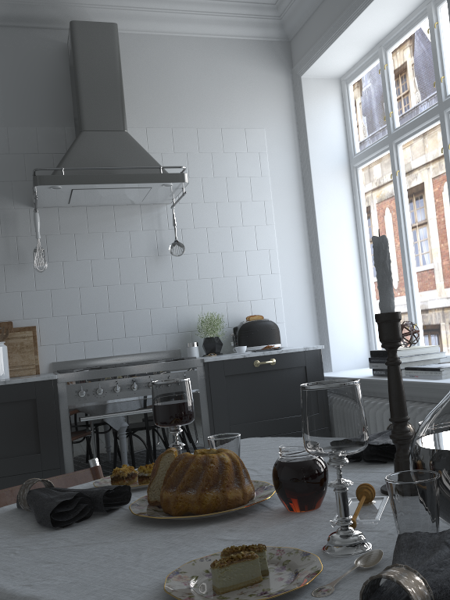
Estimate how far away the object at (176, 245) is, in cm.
438.0
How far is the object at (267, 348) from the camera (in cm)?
420.0
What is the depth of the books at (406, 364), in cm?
380.8
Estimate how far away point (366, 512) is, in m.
1.046
